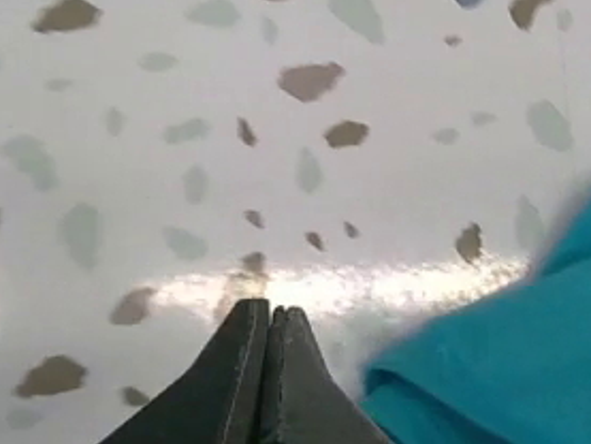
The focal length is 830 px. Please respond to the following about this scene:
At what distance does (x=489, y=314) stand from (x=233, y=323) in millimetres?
132

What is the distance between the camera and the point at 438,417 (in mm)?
241

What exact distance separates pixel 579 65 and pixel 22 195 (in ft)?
0.607

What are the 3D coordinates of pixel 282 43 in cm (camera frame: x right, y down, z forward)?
(-0.4, -5.7, 26.2)

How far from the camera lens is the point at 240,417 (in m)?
0.095

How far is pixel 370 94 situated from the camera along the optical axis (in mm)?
264

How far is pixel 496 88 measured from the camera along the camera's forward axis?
272mm

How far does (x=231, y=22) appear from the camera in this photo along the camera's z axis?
0.854 ft

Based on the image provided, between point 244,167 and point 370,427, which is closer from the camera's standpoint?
point 370,427

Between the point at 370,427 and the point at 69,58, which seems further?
the point at 69,58

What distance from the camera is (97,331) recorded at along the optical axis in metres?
0.240

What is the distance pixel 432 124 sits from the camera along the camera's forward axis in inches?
10.48

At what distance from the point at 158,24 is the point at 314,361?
169mm

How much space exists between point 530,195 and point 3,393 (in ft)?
0.559

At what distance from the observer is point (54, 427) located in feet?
0.769

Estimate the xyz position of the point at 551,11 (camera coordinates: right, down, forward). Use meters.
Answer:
(0.088, -0.072, 0.280)

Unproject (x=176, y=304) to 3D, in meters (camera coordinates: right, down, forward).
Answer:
(-0.035, 0.024, 0.245)

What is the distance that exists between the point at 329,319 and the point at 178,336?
0.045 meters

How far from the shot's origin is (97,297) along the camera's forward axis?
9.50 inches
